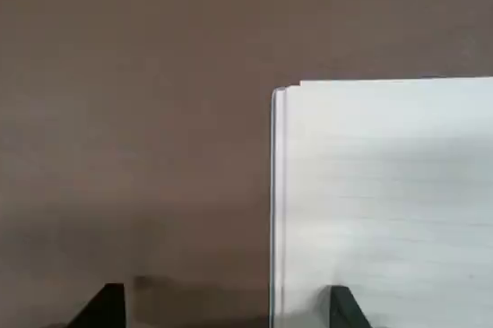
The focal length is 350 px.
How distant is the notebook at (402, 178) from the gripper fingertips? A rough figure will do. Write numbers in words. nine centimetres
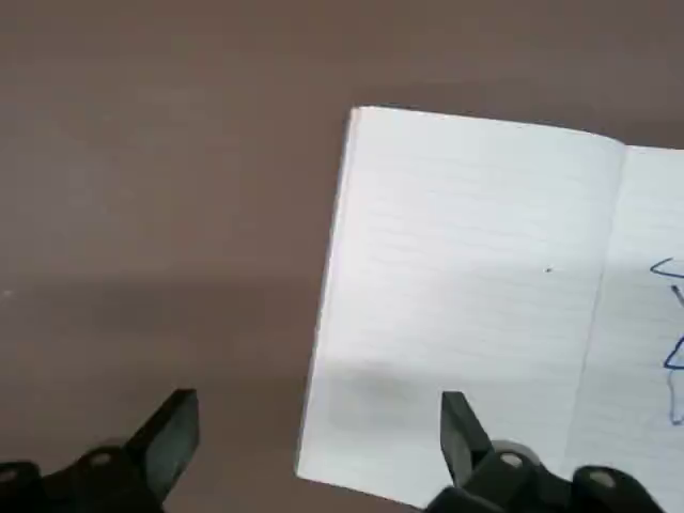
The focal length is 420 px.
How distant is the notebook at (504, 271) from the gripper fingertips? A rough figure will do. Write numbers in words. twelve centimetres
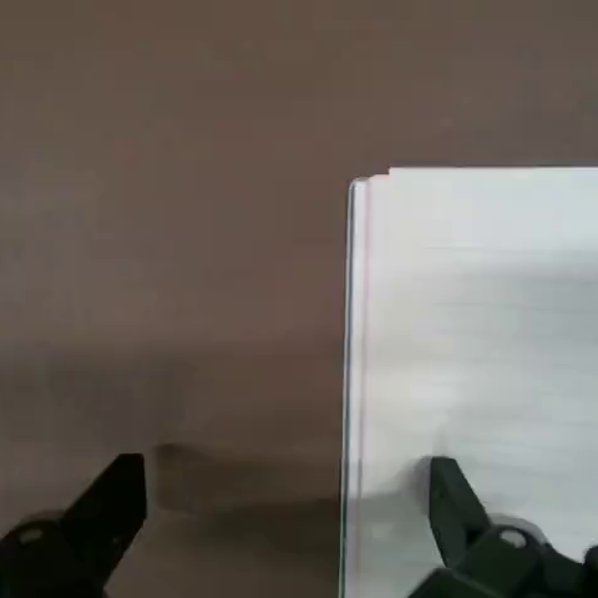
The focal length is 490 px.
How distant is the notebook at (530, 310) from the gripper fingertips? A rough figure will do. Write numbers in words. nine centimetres
